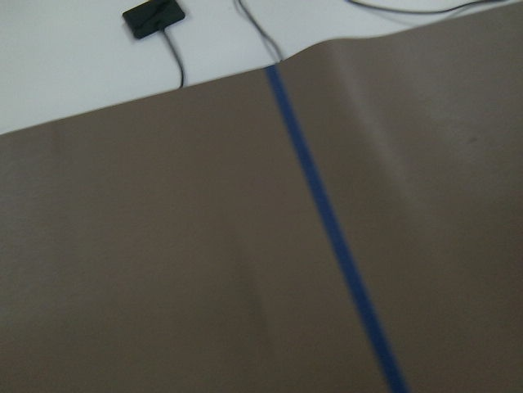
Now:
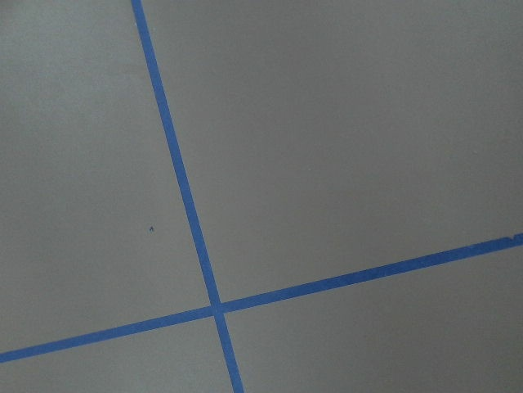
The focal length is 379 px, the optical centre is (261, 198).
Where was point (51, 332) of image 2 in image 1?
out of view
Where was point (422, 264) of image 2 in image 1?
out of view
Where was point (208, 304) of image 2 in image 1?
out of view
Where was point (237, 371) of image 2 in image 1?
out of view
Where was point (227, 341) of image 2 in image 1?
out of view
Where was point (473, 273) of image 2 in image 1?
out of view
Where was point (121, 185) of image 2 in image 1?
out of view
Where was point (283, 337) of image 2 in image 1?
out of view
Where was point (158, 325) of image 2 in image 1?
out of view
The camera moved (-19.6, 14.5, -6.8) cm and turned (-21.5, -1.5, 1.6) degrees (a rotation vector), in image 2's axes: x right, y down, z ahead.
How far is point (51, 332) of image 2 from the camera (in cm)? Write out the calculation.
Same point in image 1: out of view, so can't triangulate
Depth ≈ 39.3 cm
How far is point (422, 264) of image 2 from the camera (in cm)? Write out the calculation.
Same point in image 1: out of view, so can't triangulate
Depth ≈ 33.4 cm
